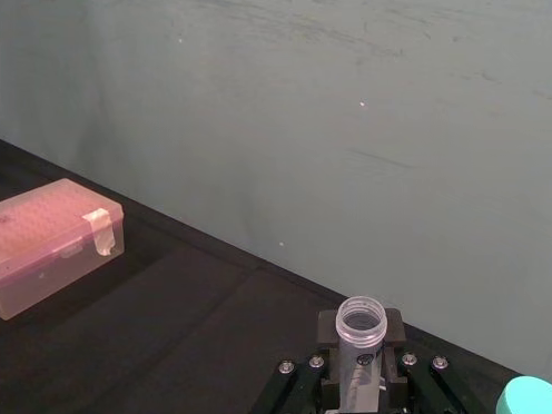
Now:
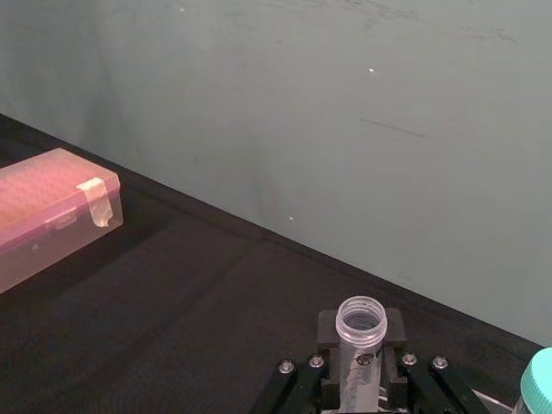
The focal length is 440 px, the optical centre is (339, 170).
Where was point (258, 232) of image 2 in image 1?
[254, 261]
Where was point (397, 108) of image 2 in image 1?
[387, 140]
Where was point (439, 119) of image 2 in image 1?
[426, 152]
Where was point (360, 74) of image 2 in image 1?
[351, 107]
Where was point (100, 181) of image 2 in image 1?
[105, 212]
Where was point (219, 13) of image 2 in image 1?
[217, 46]
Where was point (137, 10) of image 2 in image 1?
[136, 40]
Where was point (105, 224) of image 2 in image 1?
[107, 252]
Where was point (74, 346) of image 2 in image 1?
[77, 372]
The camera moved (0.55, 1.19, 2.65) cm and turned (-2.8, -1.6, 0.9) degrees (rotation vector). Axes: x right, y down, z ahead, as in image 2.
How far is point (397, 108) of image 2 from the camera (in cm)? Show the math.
Match in image 1: (387, 140)
Lens distortion: small
Without the rotation = (387, 140) rotated by (2.8, 1.6, -0.9) degrees = (399, 117)
Disparity in y = 117 - 108 = 9 px, too small to triangulate
Depth: about 69.9 cm
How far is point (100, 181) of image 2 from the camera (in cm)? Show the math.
Match in image 1: (105, 212)
Lens distortion: small
Without the rotation = (105, 212) rotated by (2.8, 1.6, -0.9) degrees = (122, 193)
Disparity in x = 122 - 100 = 22 px
Pixels from centre = 122 - 339 = -217 px
Depth = (focal length * move right - pixels from centre * move ahead) / disparity = (440 * 0.55 - (-217) * 2.65) / 22 = (242 - (-575.05)) / 22 = 817.05 / 22 = 37.1 cm
